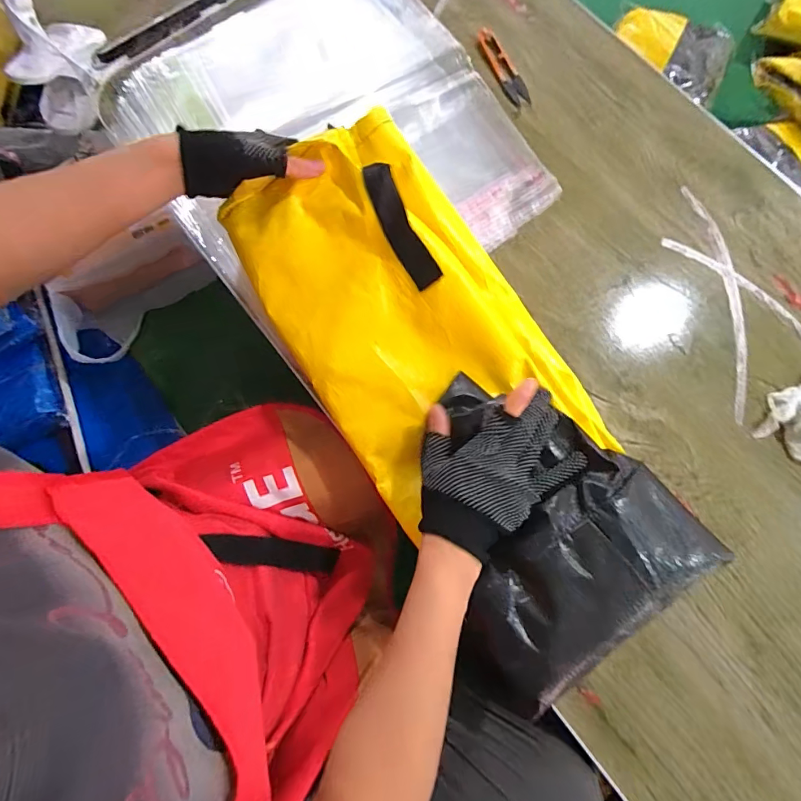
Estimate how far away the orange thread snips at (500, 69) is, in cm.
56.3
